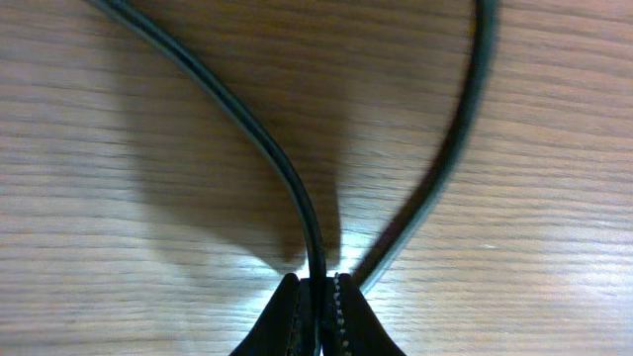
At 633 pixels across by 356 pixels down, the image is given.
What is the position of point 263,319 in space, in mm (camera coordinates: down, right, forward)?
(29, -12, 66)

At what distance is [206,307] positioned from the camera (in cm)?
10.3

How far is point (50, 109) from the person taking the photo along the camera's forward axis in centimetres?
7.4

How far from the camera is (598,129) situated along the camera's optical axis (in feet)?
0.310

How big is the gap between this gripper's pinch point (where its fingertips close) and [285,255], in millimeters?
14

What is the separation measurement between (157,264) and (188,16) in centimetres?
6.8

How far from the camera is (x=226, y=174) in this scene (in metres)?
0.086

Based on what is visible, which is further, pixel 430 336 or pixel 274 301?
pixel 430 336

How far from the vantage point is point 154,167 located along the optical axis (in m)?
0.082

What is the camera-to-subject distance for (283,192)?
91 mm

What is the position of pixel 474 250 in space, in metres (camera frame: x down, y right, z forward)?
(0.024, 0.052, 0.108)

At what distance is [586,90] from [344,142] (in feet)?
0.228

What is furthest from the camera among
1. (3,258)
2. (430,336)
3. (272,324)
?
(430,336)

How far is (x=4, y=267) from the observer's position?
3.49 inches

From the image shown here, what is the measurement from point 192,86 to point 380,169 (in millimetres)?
53

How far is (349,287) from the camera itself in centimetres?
8.2

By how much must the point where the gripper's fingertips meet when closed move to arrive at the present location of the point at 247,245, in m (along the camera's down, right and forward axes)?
(-0.014, -0.020, 0.000)

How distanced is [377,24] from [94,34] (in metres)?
0.063

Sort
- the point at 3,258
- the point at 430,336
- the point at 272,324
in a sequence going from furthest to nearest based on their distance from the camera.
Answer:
the point at 430,336, the point at 3,258, the point at 272,324

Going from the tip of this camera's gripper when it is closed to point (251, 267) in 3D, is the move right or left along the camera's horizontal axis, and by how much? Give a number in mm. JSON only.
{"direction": "left", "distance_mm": 20}

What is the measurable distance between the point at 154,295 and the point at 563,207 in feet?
0.441

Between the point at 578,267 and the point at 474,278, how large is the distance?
4.1 centimetres

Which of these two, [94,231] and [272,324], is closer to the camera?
[272,324]

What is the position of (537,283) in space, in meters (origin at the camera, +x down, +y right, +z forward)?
(0.039, 0.081, 0.118)

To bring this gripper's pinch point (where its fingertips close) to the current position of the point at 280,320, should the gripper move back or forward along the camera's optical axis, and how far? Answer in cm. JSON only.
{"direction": "back", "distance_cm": 2.9}

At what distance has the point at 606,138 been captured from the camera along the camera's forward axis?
0.096m
